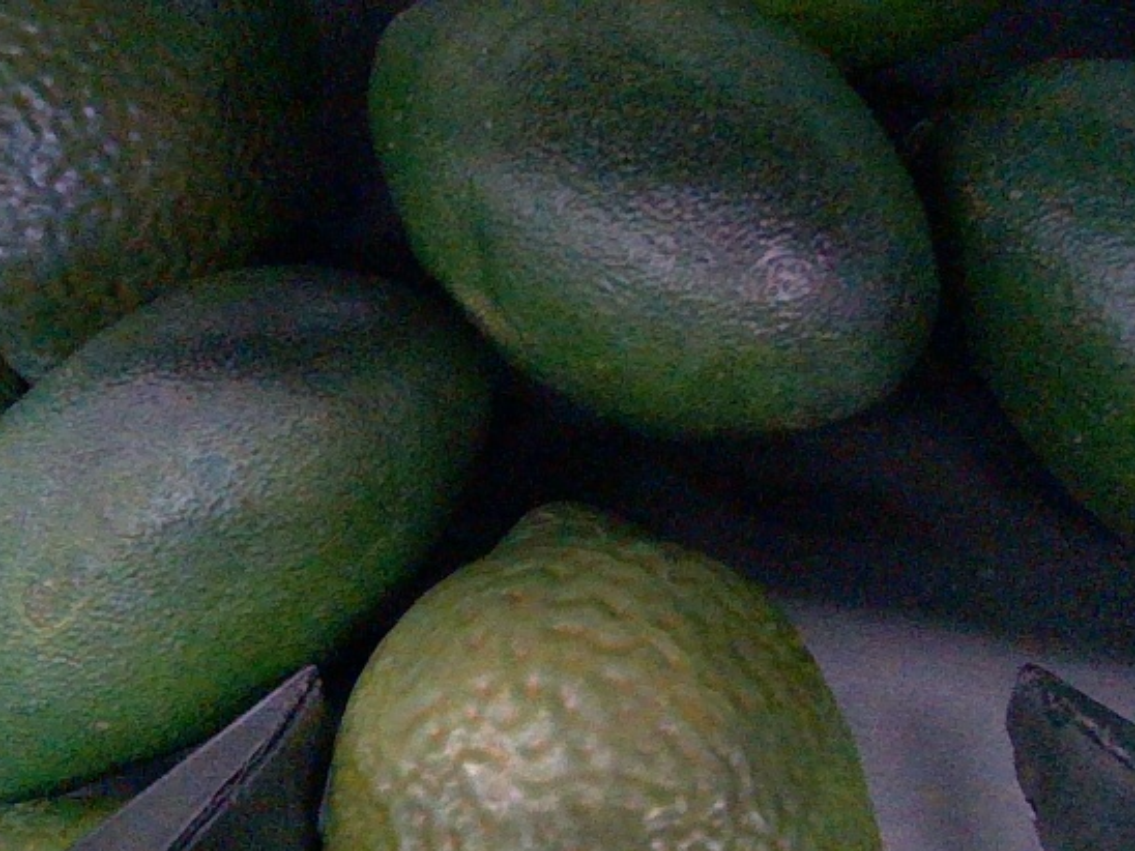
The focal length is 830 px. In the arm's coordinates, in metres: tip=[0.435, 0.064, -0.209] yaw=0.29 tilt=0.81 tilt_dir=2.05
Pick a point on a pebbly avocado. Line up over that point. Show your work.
Pebbly avocado: at (605, 767)
Going straight down, the gripper lands at: (649, 692)
Gap right in the image ≈ 0.000 m
Gap up in the image ≈ -0.008 m
Image right, in the arm's axes = (cos(yaw), sin(yaw)) = (cos(0.29), sin(0.29)) = (0.958, 0.286)
Image up, in the arm's axes = (-sin(yaw), cos(yaw)) = (-0.286, 0.958)
Move = gap right × image right + gap up × image up = 0.000 × (0.958, 0.286) + (-0.008) × (-0.286, 0.958) = (0.002, -0.008) m
New position = tip + move = (0.435, 0.064) + (0.002, -0.008) = (0.437, 0.056) m
Distance to move = √(0.002² + (-0.008)²) = 0.008 m
Lined up before moving (within 0.02 m)? 0.008 < 0.02, so yes
